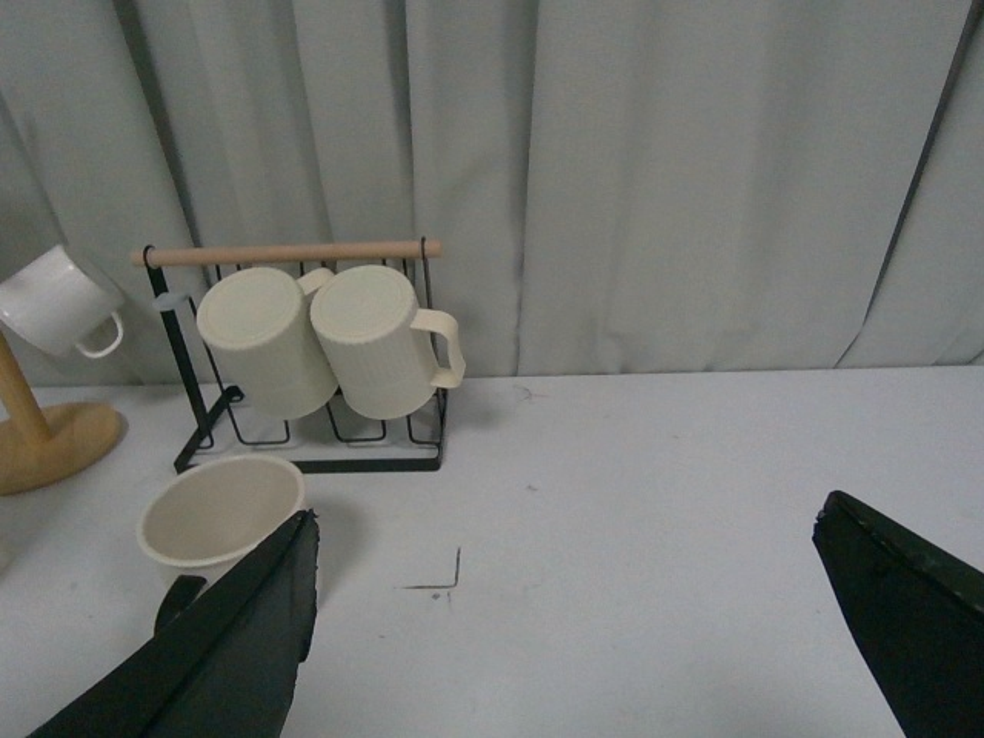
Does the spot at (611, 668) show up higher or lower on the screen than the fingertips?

lower

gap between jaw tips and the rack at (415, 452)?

roughly 43.8 cm

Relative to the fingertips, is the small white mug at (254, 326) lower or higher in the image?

higher

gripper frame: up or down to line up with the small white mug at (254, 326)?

down

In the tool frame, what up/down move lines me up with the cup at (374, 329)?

down 11.1 cm

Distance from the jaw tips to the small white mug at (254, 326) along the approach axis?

roughly 30.4 cm

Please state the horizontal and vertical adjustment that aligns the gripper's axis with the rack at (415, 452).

left 7.6 cm / down 25.3 cm

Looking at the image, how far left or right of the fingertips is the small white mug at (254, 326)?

left 17.3 cm

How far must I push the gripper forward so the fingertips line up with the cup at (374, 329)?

roughly 29.9 cm

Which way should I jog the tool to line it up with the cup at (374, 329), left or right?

left

